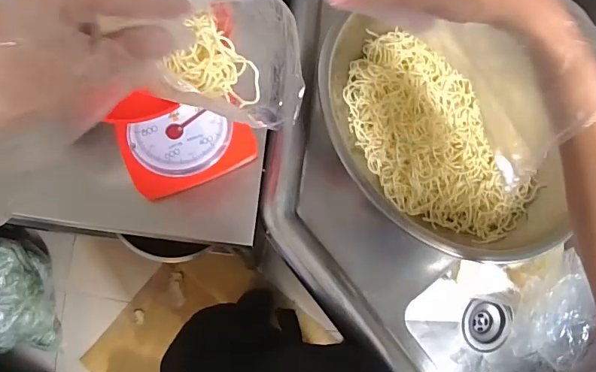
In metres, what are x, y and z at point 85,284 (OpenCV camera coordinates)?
(-0.654, 0.306, 1.307)

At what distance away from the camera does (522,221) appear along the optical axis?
53.0 centimetres

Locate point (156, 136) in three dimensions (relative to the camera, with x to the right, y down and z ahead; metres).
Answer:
(-0.145, -0.052, 0.461)

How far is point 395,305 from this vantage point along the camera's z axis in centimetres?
53.2

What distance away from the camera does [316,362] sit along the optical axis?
0.420 m

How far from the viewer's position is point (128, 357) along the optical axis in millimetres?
1278

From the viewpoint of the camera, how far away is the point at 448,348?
873 millimetres

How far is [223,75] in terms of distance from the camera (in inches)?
13.66

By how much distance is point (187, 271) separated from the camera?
4.368 feet

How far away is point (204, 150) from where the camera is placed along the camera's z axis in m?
0.486

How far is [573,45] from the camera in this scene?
7.50 inches
